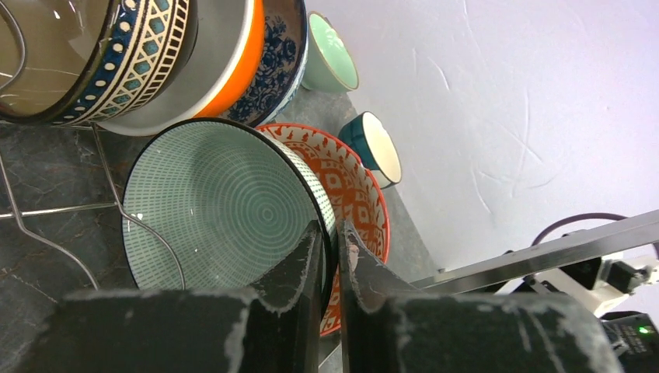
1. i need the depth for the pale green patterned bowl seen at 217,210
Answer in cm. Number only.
18.4
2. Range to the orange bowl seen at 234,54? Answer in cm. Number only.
15.2
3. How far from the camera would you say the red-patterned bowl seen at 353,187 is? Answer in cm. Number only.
18.2
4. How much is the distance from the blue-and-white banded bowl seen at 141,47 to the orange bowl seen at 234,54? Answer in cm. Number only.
3.9
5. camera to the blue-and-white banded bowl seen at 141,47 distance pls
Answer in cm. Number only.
12.6
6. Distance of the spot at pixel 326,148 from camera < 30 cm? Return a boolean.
true
